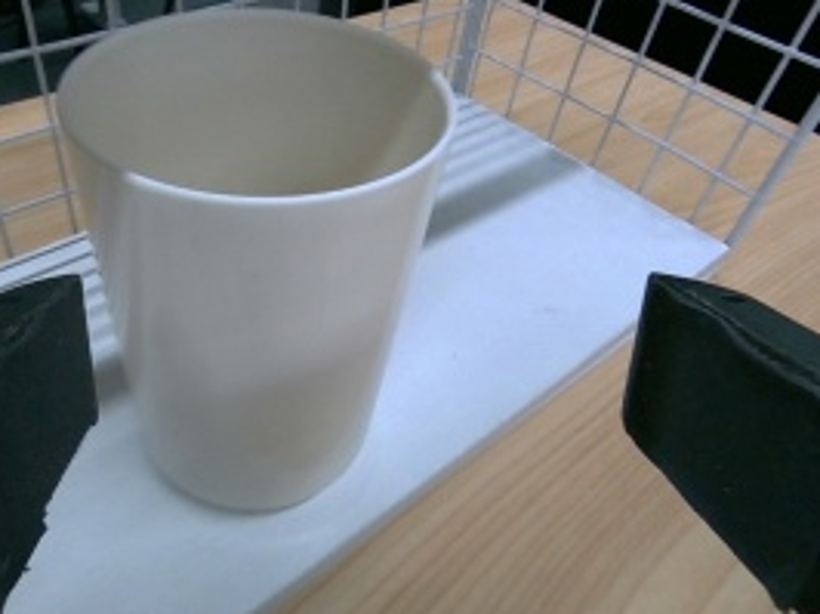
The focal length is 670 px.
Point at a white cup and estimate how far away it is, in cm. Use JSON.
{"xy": [257, 266], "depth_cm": 10.8}
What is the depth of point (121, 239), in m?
0.113
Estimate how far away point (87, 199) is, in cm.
11.5
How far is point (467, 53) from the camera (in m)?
0.339
